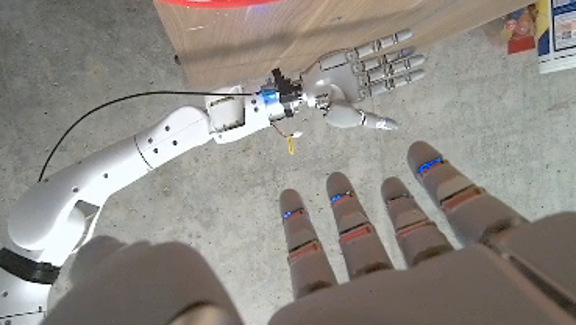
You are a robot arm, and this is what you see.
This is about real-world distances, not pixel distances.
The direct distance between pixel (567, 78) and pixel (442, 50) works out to 48.8 centimetres.
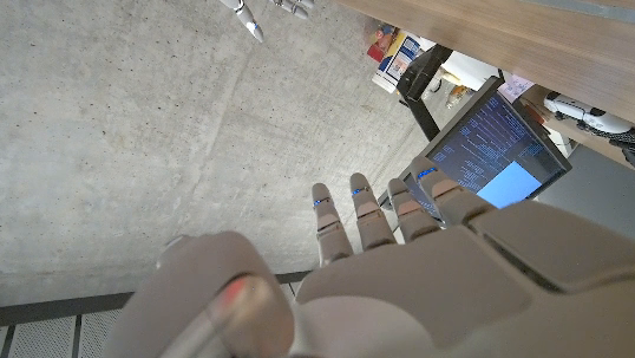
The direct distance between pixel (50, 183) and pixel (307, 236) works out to 130.1 centimetres.
